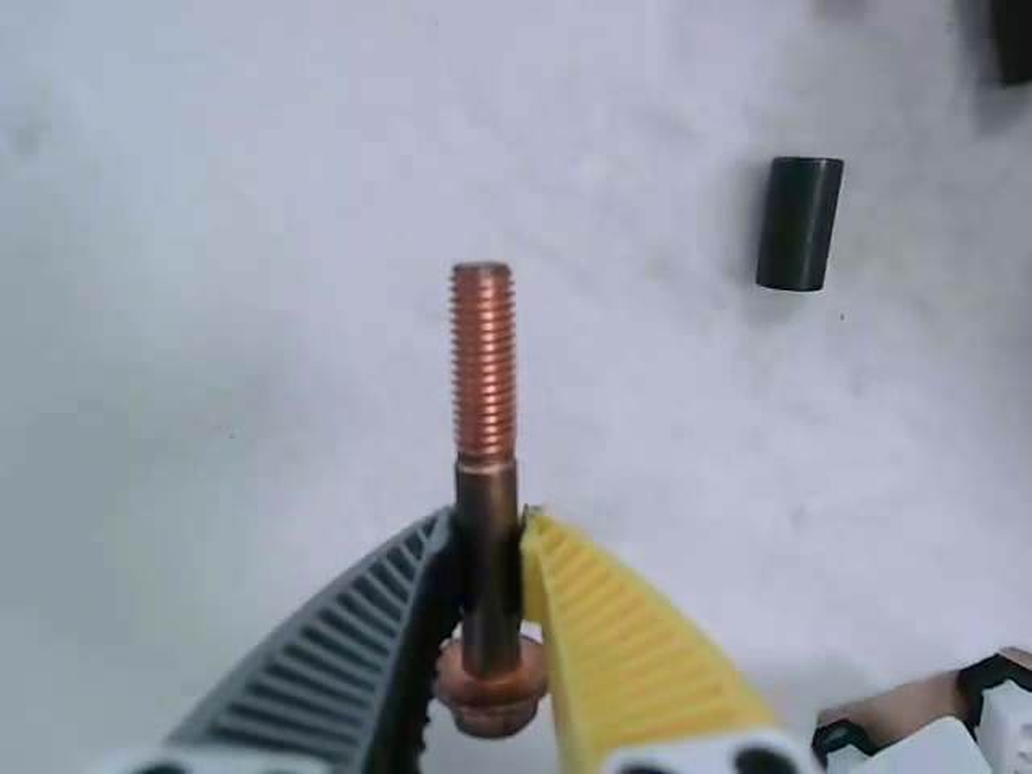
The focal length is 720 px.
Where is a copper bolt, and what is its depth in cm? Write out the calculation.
Pixel: (482, 387)
Edge pixels: (490, 263), (490, 736)
Size in the image = 736 - 263 = 473 px
Actual size ≈ 8.0 cm
Distance from the camera = focal length × actual size / size in the image = 720 × 8.0 / 473 = 12.2 cm
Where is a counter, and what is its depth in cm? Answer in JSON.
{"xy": [194, 242], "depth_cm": 22.7}
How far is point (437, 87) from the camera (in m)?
0.21
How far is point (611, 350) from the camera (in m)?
0.22
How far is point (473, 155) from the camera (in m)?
0.21
